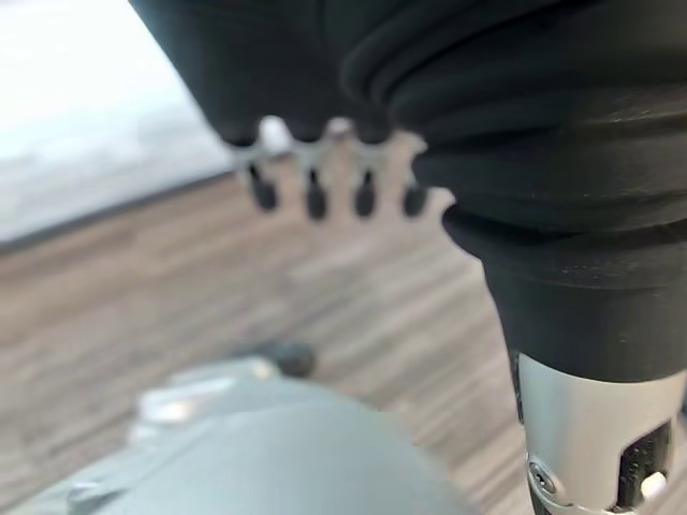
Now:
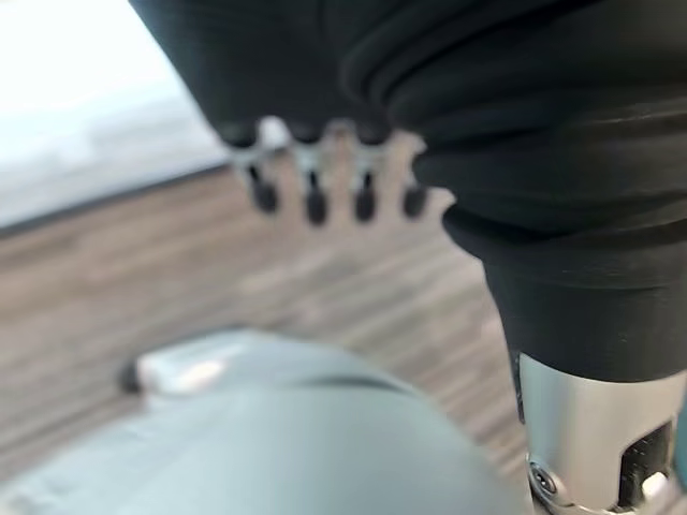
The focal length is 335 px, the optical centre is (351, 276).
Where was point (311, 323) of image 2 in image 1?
[363, 308]
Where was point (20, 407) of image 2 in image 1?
[98, 394]
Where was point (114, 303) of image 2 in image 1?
[178, 293]
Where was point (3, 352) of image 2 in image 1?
[76, 343]
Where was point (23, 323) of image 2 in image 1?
[92, 314]
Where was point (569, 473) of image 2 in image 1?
on the gripper
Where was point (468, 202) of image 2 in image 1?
on the gripper
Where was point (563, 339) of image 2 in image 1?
on the gripper
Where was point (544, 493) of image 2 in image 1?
on the gripper
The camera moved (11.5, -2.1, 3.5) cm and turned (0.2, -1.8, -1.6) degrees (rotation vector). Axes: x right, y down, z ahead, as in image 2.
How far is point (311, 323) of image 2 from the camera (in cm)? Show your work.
In image 1: (363, 308)
Lens distortion: small
Without the rotation = (363, 308) rotated by (-0.2, 1.8, 1.6) degrees = (373, 310)
Shift in x = 373 - 311 = 62 px
Pixels from centre = 373 - 351 = 22 px
Depth = (focal length * move right - pixels from centre * move ahead) / shift = (335 * 11.5 - 22 * 3.5) / 62 = (3852.5 - 77) / 62 = 3775.5 / 62 = 60.9 cm
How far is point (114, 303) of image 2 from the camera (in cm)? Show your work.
In image 1: (178, 293)
Lens distortion: small
Without the rotation = (178, 293) rotated by (-0.2, 1.8, 1.6) degrees = (191, 289)
Shift in x = 191 - 114 = 77 px
Pixels from centre = 191 - 351 = -160 px
Depth = (focal length * move right - pixels from centre * move ahead) / shift = (335 * 11.5 - (-160) * 3.5) / 77 = (3852.5 - (-560)) / 77 = 4412.5 / 77 = 57.3 cm
